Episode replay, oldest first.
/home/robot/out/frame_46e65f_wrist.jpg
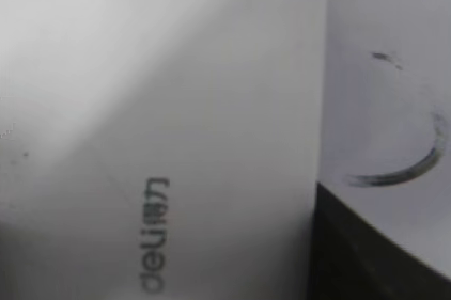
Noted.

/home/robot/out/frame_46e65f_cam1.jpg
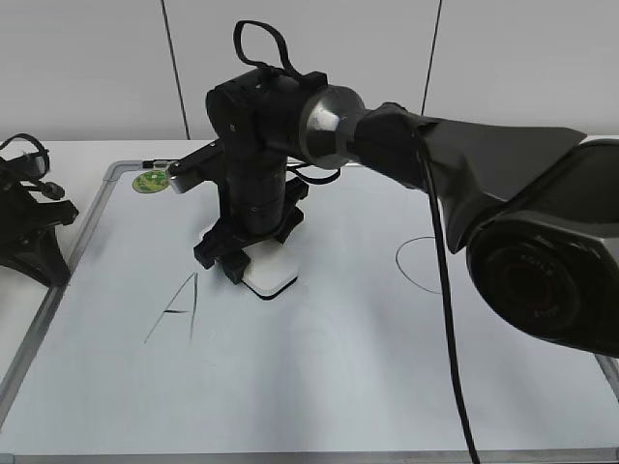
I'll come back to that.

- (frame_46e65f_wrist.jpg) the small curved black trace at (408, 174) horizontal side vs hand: right
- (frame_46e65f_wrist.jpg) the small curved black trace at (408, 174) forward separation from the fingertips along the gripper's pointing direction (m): 0.02
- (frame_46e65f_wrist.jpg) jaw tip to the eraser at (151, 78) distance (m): 0.04
